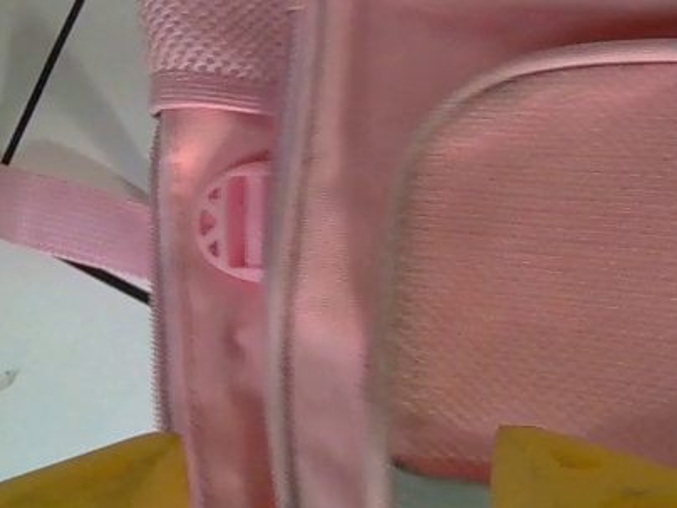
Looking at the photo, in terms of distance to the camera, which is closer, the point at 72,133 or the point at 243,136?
the point at 243,136

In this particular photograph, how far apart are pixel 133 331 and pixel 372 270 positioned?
105 mm

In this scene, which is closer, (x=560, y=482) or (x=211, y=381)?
(x=560, y=482)

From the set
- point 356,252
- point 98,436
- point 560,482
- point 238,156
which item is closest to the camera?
point 560,482

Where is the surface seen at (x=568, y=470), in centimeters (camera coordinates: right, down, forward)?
(2.6, 2.4, 7.7)

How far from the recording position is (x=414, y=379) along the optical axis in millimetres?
135

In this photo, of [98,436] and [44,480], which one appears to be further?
[98,436]

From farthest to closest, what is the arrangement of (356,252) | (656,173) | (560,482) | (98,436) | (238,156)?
(98,436), (238,156), (356,252), (656,173), (560,482)

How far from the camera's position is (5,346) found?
23.2 cm

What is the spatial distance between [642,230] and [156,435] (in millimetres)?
97

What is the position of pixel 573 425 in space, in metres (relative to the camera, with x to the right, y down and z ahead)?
(0.045, 0.033, 0.130)

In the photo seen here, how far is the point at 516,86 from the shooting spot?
0.137m

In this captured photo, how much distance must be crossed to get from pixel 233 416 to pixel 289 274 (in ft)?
0.146

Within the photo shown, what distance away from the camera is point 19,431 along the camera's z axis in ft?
0.751

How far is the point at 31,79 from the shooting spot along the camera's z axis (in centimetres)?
23.9

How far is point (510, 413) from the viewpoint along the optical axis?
0.433 feet

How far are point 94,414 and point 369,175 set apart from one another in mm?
134

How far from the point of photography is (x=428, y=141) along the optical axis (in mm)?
139

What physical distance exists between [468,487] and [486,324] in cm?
3.2

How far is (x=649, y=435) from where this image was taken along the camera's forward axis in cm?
12.7

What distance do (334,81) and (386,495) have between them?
93 millimetres

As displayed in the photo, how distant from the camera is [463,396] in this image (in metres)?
0.133

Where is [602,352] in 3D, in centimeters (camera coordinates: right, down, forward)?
(5.1, 1.9, 12.9)
